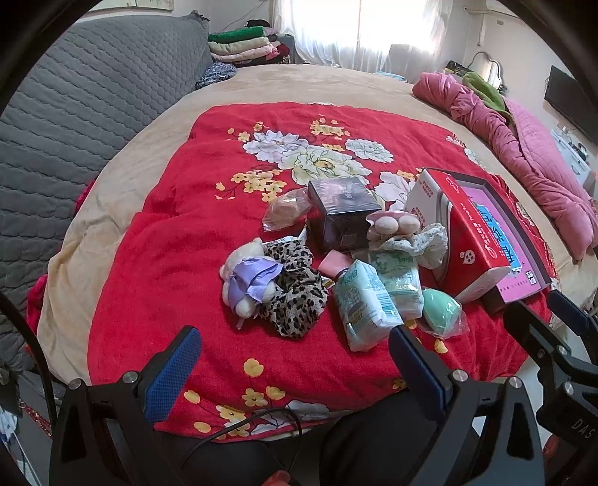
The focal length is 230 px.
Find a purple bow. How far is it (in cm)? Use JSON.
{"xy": [250, 277], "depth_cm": 20.1}
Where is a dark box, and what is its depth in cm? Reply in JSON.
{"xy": [343, 203], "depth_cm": 26.3}
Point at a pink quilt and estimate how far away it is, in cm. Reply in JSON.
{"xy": [445, 92], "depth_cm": 72.7}
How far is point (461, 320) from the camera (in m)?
0.202
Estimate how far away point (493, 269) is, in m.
0.182
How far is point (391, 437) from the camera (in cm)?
17.1
